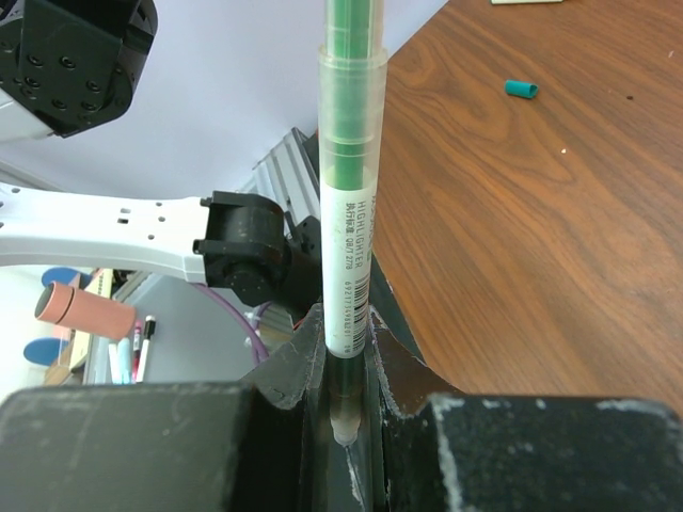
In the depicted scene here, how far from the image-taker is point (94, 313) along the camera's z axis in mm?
678

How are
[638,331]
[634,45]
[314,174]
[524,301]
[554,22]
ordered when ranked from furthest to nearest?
[314,174] → [554,22] → [634,45] → [524,301] → [638,331]

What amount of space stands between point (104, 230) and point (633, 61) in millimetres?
453

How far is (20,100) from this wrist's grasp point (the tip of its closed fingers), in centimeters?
19.8

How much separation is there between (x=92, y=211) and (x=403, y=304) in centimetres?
27.8

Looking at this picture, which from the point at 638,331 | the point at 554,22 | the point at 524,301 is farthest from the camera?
the point at 554,22

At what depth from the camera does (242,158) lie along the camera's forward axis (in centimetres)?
65.8

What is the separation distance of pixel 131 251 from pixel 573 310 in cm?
34.2

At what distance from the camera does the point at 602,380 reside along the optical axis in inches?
10.61

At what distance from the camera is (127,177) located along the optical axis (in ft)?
2.044

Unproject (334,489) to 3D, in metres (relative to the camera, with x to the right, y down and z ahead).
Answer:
(-0.013, 0.193, 0.355)

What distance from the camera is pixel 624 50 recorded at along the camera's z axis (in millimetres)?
350

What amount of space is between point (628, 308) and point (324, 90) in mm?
291

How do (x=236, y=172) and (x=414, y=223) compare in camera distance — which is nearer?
(x=414, y=223)

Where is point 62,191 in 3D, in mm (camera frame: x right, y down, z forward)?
(-419, -104, 604)

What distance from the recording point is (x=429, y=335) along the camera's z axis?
14.33 inches

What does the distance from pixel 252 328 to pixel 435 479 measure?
48.1 cm

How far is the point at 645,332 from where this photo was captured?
265mm

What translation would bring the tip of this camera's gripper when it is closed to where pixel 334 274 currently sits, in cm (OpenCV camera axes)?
(-0.2, -1.5, -6.3)

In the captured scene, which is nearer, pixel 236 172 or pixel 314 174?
pixel 314 174

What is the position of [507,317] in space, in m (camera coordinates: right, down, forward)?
(0.123, 0.043, 0.326)

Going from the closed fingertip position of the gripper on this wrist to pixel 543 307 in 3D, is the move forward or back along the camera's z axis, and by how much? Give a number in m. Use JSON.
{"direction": "forward", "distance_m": 0.162}

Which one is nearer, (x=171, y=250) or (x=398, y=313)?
(x=171, y=250)

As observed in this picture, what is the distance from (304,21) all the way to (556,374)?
1.658 feet

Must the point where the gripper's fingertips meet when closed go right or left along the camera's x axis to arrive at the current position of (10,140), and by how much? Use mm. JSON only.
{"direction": "left", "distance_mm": 187}

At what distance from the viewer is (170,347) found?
2.029 ft

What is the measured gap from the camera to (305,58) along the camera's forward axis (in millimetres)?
574
